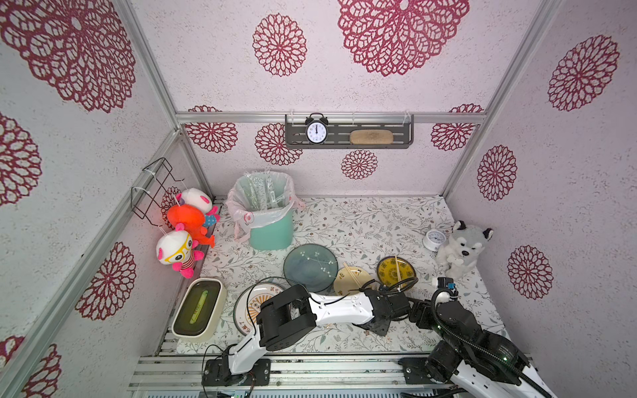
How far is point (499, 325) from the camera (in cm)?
85.0
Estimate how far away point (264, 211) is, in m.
0.83
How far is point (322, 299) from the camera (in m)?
0.52
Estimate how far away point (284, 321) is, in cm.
50.7
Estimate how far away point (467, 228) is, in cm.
85.1
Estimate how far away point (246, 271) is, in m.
0.98
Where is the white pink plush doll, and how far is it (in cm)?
(196, 197), 95.4 cm
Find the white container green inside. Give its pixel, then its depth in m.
(199, 295), 0.866 m
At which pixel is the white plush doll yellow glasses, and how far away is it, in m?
(183, 255), 0.836 m
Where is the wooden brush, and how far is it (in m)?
(356, 137), 0.926 m
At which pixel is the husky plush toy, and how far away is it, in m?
(459, 255), 0.861 m
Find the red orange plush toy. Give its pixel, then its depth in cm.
(184, 215), 91.3 cm
